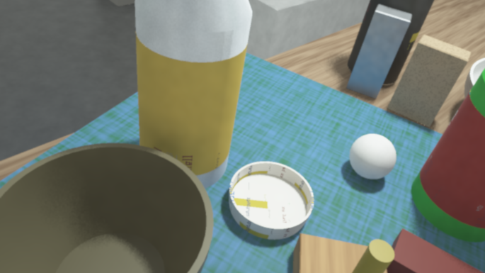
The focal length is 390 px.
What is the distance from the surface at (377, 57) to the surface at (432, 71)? approximately 48 mm
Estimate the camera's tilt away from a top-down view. approximately 49°
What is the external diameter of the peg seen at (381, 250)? approximately 10 mm
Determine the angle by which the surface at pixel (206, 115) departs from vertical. approximately 0°
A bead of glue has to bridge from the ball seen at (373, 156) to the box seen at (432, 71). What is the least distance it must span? approximately 79 mm
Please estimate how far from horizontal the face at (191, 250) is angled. approximately 69°
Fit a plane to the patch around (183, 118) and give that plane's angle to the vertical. approximately 0°
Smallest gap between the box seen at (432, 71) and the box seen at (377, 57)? approximately 13 mm
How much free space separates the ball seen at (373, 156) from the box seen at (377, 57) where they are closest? approximately 89 mm
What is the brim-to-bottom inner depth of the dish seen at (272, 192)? approximately 10 mm
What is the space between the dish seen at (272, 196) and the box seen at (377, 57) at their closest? approximately 145 mm
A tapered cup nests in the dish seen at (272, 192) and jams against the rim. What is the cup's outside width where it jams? approximately 51 mm
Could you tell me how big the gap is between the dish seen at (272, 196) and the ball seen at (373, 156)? approximately 42 mm
